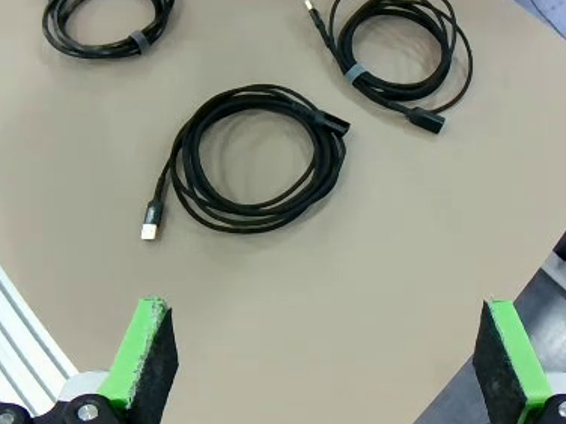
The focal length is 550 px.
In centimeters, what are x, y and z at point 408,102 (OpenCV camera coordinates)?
(12.2, -10.6, 51.2)

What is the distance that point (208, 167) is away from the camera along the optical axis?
488mm

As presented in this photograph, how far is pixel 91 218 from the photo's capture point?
469mm

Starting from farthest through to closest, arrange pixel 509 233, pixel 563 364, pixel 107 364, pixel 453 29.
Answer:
pixel 563 364 > pixel 453 29 > pixel 509 233 > pixel 107 364

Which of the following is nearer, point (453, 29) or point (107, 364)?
point (107, 364)

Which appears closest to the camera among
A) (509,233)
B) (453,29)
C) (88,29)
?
(509,233)

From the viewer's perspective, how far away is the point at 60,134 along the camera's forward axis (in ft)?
1.64

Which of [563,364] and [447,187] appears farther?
[563,364]

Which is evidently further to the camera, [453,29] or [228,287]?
[453,29]

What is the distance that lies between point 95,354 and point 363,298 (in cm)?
22.9

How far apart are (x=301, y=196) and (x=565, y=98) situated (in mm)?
309

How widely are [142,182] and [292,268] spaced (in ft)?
0.51

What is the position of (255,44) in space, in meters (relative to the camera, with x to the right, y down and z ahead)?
(-0.029, -0.170, 0.536)

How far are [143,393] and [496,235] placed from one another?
0.41 m

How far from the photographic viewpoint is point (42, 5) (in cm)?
56.0

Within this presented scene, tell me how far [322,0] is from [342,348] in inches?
14.27

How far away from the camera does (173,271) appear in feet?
1.49

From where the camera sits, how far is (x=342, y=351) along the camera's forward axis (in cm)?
43.1

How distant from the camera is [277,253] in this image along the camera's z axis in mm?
460

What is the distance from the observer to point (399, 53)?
534mm

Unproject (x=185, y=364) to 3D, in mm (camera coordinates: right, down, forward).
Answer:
(-79, 124, 426)

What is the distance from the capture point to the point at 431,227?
1.534ft

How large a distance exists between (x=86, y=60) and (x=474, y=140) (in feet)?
1.32
